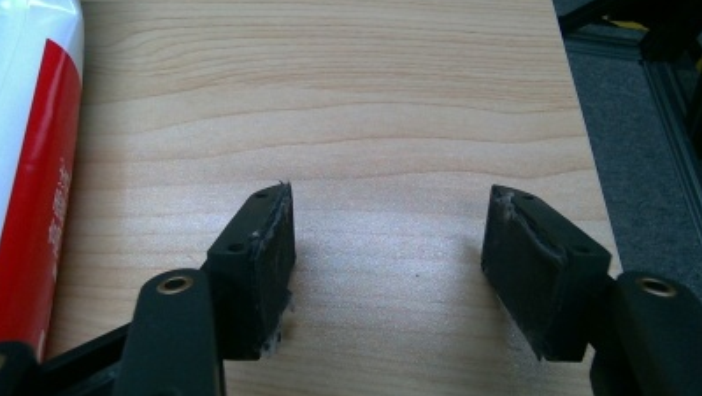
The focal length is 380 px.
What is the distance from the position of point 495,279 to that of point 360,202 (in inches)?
1.78

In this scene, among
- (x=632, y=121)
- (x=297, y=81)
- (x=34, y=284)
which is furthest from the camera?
(x=632, y=121)

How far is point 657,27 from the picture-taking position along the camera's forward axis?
40.37 inches

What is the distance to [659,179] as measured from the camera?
885mm

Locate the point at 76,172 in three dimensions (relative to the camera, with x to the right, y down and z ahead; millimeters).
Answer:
(-89, -8, 125)

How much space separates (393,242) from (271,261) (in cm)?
4.6

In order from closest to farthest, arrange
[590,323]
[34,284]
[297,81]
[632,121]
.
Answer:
[590,323] < [34,284] < [297,81] < [632,121]

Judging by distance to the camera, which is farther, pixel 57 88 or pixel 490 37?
pixel 490 37

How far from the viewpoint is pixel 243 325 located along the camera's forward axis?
0.070m

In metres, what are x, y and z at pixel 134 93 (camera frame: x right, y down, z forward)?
(-0.080, -0.039, 0.142)

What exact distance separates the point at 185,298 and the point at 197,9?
14.8 centimetres

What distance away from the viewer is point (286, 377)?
9.5 cm

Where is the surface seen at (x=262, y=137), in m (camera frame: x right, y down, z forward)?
(-0.030, -0.021, 0.131)

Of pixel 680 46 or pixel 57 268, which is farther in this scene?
pixel 680 46

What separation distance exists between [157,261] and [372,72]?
0.325 feet

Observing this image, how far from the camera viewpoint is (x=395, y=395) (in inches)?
3.66

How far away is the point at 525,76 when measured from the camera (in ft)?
0.476

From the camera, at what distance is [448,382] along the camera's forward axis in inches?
3.71

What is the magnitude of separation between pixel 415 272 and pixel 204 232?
0.207 feet

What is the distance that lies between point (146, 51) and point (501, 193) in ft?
0.477

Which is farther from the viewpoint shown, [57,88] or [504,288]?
[57,88]

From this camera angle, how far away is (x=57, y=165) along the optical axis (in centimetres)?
10.4

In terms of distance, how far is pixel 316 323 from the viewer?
0.102 meters
